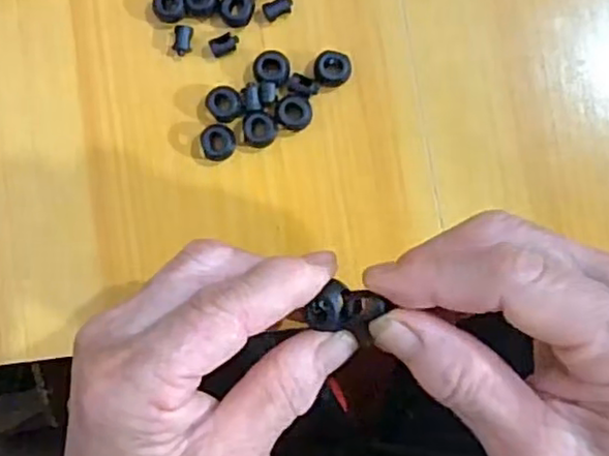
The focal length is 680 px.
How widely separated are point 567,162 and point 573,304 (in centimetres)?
15.7

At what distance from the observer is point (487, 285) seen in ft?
0.654

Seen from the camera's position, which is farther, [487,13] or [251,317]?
[487,13]

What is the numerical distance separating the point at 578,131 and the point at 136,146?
21.2 centimetres

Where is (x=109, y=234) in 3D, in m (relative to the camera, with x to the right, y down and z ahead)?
(-0.098, 0.003, 0.331)

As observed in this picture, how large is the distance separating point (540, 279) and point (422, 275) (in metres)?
0.032

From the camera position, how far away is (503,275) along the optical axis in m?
0.197

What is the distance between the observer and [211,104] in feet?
1.053

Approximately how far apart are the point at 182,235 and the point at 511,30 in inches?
7.40

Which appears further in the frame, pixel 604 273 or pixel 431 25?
pixel 431 25

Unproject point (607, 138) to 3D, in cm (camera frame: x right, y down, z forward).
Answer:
(14.1, -4.3, 33.4)

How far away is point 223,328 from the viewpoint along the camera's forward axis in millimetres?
203

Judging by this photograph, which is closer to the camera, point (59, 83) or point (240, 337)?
point (240, 337)

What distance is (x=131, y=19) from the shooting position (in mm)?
329

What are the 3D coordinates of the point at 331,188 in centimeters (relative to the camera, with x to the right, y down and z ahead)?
(1.2, -1.9, 33.1)

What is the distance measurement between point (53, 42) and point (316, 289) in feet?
0.673

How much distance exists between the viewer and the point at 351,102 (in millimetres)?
330

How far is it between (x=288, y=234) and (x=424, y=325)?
12.6 cm

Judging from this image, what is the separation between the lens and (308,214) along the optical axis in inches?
13.06

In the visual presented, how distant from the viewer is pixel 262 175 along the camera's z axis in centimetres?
33.1

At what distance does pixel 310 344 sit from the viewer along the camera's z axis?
8.92 inches
